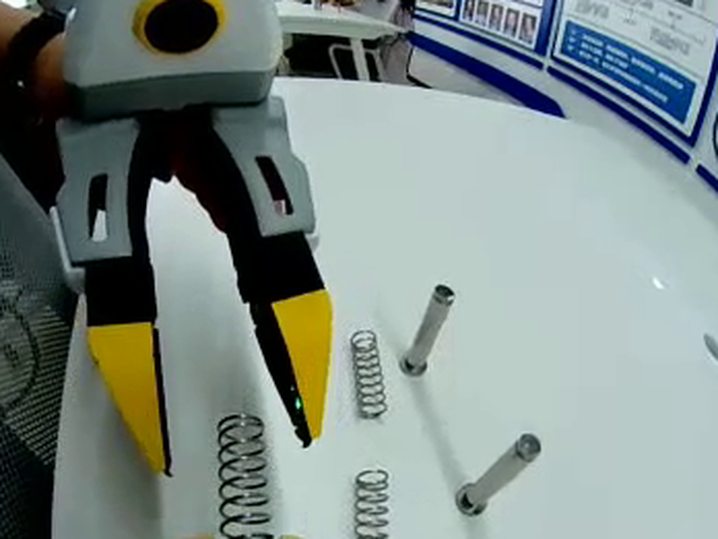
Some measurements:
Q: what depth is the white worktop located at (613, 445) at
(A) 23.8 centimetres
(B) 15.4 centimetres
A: (A)
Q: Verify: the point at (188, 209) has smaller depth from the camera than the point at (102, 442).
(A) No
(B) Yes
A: (A)
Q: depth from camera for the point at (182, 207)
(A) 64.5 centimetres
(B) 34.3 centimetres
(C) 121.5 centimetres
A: (B)
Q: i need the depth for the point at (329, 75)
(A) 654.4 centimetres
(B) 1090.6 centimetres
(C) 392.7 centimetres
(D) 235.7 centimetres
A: (D)
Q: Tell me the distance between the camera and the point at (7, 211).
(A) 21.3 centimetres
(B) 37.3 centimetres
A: (A)
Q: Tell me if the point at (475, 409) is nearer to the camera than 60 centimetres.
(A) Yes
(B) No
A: (A)
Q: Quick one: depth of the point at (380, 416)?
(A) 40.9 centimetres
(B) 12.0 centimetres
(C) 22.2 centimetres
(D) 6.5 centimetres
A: (C)
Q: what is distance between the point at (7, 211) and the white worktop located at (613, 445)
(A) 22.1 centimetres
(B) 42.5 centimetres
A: (B)
